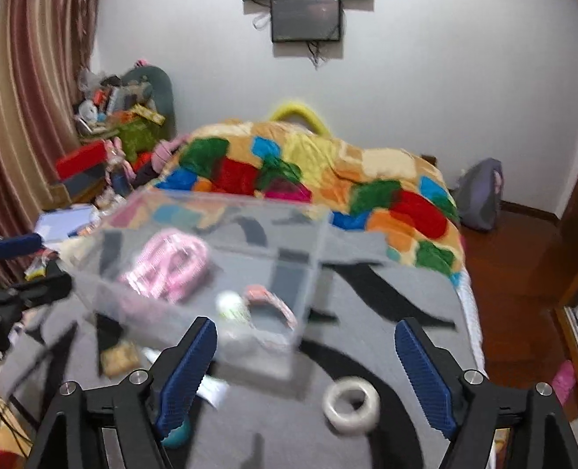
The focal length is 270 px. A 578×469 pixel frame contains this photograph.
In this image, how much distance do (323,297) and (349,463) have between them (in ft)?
0.55

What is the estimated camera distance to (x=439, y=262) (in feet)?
1.68

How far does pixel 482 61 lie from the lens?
1.06 m

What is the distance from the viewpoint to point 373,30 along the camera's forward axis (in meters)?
1.17

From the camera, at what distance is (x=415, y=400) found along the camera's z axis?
174 millimetres

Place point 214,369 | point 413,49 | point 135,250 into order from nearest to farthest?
1. point 214,369
2. point 135,250
3. point 413,49

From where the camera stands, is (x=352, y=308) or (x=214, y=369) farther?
(x=352, y=308)

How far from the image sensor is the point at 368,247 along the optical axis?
0.50m

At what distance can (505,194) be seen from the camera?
4.956ft

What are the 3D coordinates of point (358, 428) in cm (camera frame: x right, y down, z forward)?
(4.8, 13.7, 15.2)

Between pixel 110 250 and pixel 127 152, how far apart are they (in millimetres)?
1473

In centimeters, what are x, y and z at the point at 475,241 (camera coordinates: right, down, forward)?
(108.6, 2.6, 132.6)

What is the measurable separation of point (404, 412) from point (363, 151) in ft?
2.71

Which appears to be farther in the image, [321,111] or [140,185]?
[321,111]

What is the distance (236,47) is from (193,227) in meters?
1.58

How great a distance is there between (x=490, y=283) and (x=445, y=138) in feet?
3.07

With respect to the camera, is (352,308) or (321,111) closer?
(352,308)

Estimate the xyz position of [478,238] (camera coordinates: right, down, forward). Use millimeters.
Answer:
(1130, 7, 1344)

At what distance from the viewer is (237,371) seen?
8.19 inches

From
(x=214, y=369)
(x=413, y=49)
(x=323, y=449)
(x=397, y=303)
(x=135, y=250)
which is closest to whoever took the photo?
(x=323, y=449)

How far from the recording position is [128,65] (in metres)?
1.49

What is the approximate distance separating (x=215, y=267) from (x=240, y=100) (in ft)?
5.25

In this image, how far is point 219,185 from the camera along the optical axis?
2.478 feet
